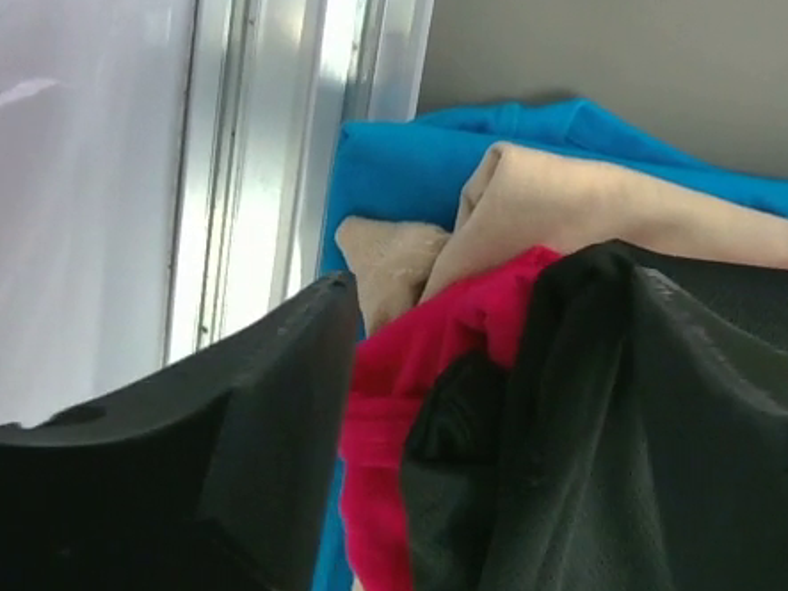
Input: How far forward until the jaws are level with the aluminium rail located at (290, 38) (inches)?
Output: 4.0 inches along the approach axis.
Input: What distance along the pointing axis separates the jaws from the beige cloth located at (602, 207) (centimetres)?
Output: The beige cloth located at (602, 207) is 3.5 centimetres ahead.
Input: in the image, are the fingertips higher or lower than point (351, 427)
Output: The fingertips are higher in the image.
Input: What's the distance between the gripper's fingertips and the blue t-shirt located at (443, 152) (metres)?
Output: Roughly 0.047 metres.
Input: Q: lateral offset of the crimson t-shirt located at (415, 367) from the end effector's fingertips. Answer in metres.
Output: It's 0.018 metres left.
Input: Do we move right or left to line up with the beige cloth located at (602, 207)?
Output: Right, I think.
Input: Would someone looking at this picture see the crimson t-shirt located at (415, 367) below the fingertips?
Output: Yes.
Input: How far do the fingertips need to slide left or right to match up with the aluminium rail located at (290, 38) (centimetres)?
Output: That's 6.5 centimetres left.
